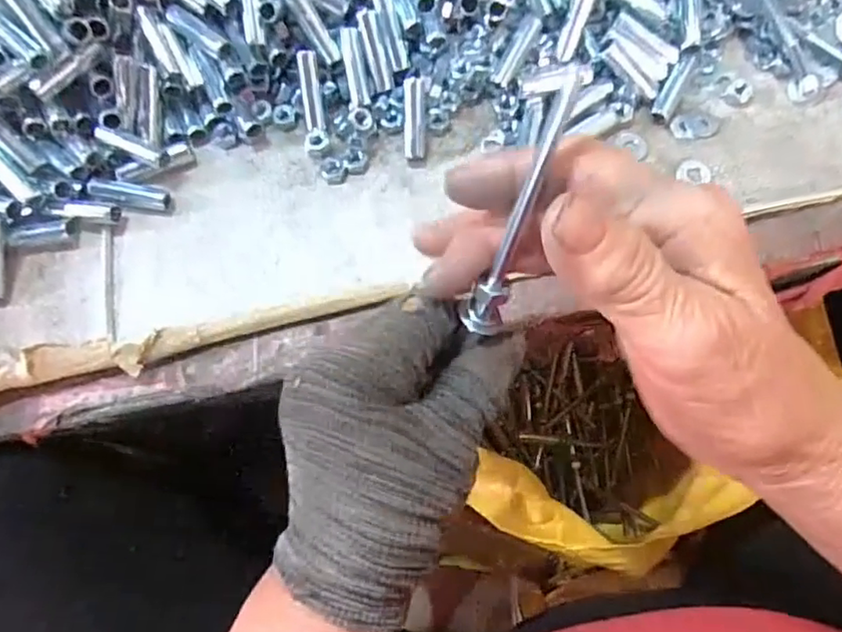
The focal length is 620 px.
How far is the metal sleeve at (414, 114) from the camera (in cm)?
34.4
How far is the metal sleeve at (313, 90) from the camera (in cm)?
34.6
